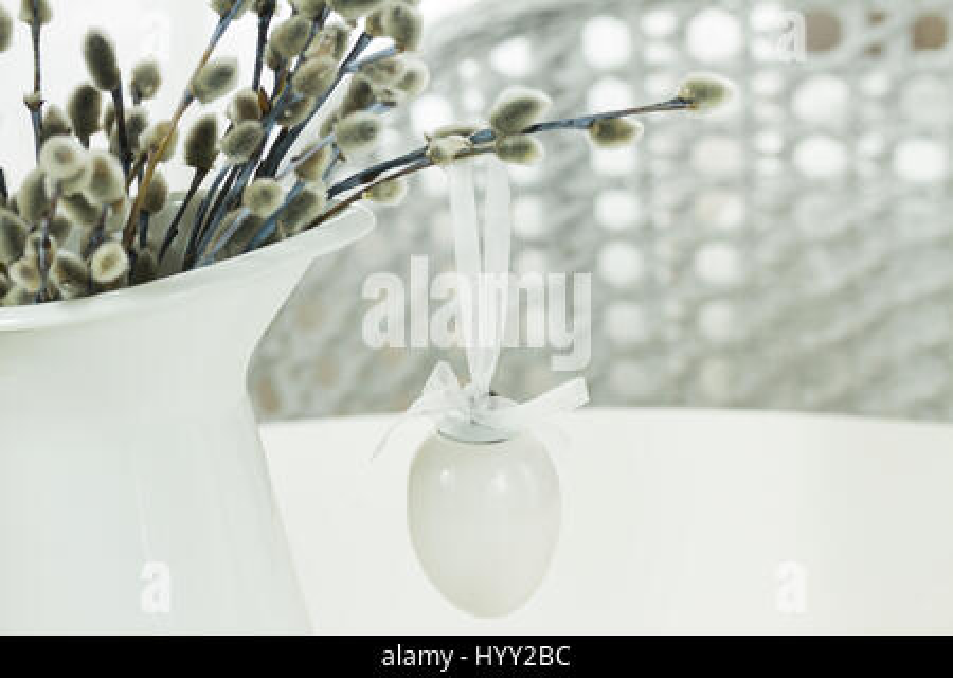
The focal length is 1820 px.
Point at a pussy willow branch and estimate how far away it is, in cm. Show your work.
Location: (494, 136)
Opposite edges: (329, 191), (689, 102)
Size in the image = √((689 − 329)² + (191 − 102)²) = 371 px
True size ≈ 11.2 cm
Distance from the camera = focal length × true size ÷ size in the image = 1820 × 11.2 ÷ 371 = 54.9 cm
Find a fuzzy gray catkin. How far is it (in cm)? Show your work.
Location: (102, 60)
Opposite edges: (94, 28), (111, 90)
Size in the image = √((111 − 94)² + (90 − 28)²) = 64 px
True size ≈ 1.9 cm
Distance from the camera = focal length × true size ÷ size in the image = 1820 × 1.9 ÷ 64 = 54.0 cm
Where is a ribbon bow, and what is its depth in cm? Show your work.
Location: (483, 325)
Opposite edges: (488, 441), (490, 159)
Size in the image = √((490 − 488)² + (441 − 159)²) = 282 px
True size ≈ 10.2 cm
Distance from the camera = focal length × true size ÷ size in the image = 1820 × 10.2 ÷ 282 = 65.8 cm
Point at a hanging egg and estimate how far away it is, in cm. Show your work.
Location: (486, 520)
Opposite edges: (475, 443), (496, 615)
Size in the image = √((496 − 475)² + (615 − 443)²) = 173 px
True size ≈ 6.2 cm
Distance from the camera = focal length × true size ÷ size in the image = 1820 × 6.2 ÷ 173 = 65.2 cm
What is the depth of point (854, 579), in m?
0.718
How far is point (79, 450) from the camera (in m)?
0.534
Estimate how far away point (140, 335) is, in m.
0.532
